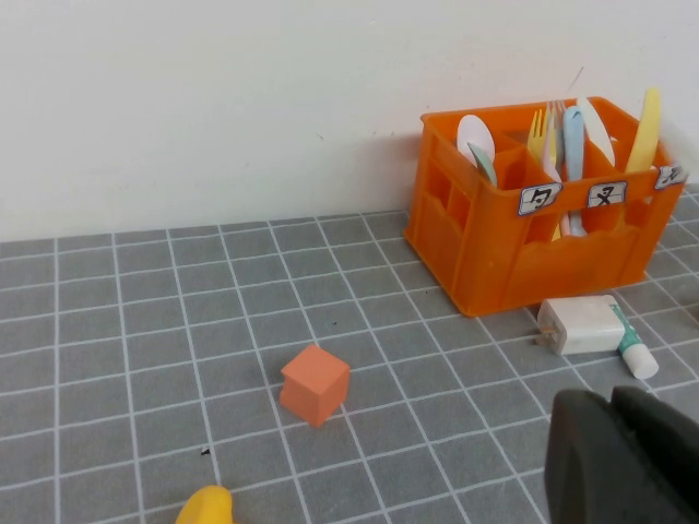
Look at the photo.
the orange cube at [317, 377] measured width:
2 inches.
